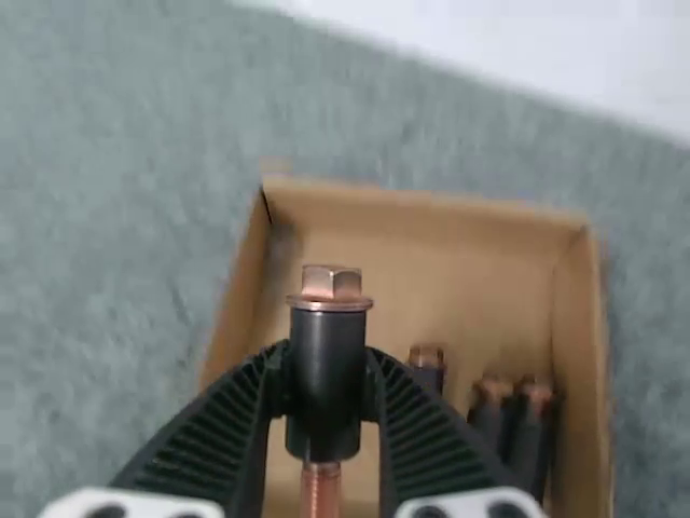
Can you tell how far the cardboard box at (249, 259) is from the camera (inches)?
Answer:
10 in.
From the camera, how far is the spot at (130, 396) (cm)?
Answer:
26 cm.
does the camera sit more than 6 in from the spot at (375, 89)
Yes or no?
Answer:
Yes.
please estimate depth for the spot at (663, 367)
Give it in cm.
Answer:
26 cm.
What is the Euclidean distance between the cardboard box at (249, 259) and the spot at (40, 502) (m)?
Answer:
0.16 m.
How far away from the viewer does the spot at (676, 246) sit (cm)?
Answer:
28 cm.
